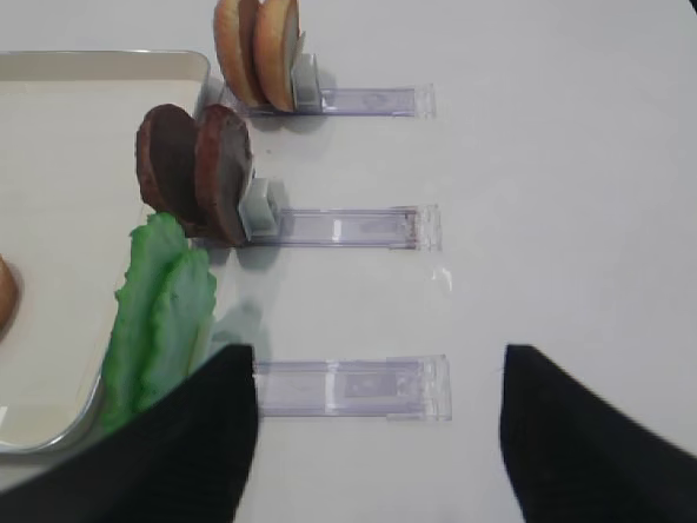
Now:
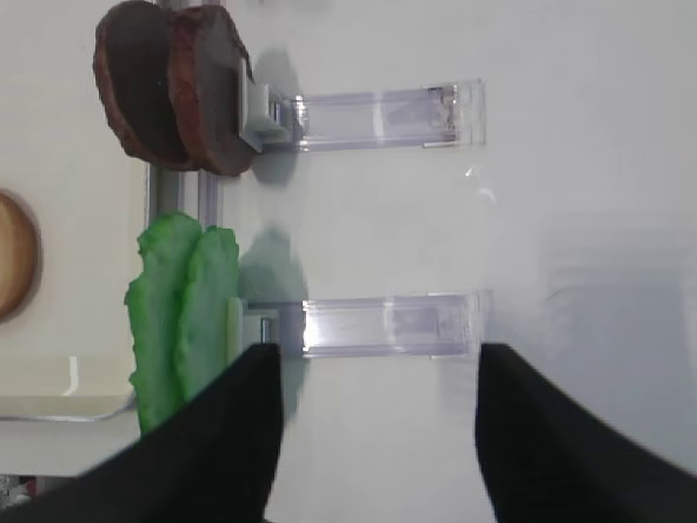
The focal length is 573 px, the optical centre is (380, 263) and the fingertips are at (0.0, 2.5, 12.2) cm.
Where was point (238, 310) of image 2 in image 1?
[208, 334]
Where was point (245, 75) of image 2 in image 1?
[250, 176]
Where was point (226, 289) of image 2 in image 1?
[200, 314]
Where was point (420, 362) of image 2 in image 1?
[376, 422]
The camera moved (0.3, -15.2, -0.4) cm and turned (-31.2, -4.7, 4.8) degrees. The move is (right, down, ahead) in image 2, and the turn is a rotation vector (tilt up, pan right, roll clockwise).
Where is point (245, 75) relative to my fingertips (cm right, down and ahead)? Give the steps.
Same point in image 1: (250, 176)
Lens distortion: small
Corrected for the turn = (250, 176) rotated by (31.2, 4.7, -4.8) degrees = (247, -195)
Disparity in y = -195 - 75 = -270 px
Pixels from centre = -195 - 263 = -458 px
Depth = (focal length * move down - pixels from centre * move ahead) / disparity = (573 * (-15.2) - (-458) * (-0.4)) / (-270) = (-8709.6 - 183.2) / (-270) = -8892.8 / (-270) = 32.9 cm
Right of the camera = (x - centre x) * depth / focal length = (245 - 380) * 32.9 / 573 = -7.8 cm
Down from the camera = (y - centre y) * depth / focal length = (75 - 263) * 32.9 / 573 = -10.8 cm
Offset = (right, down, depth) - fingertips = (-7.8, -10.8, 32.9) - (0.0, 2.5, 12.2) = (-7.8, -13.3, 20.7) cm
Between the fingers? no
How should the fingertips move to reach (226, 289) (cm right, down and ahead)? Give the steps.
Same point in image 1: (200, 314)
Lens distortion: small
Corrected for the turn = (200, 314) rotated by (31.2, 4.7, -4.8) degrees = (227, 0)
Disparity in y = 0 - 289 = -289 px
Pixels from centre = 0 - 263 = -263 px
Depth = (focal length * move down - pixels from centre * move ahead) / disparity = (573 * (-15.2) - (-263) * (-0.4)) / (-289) = (-8709.6 - 105.2) / (-289) = -8814.8 / (-289) = 30.5 cm
Right of the camera = (x - centre x) * depth / focal length = (226 - 380) * 30.5 / 573 = -8.2 cm
Down from the camera = (y - centre y) * depth / focal length = (289 - 263) * 30.5 / 573 = 1.4 cm
Offset = (right, down, depth) - fingertips = (-8.2, 1.4, 30.5) - (0.0, 2.5, 12.2) = (-8.2, -1.1, 18.3) cm
Between the fingers? no
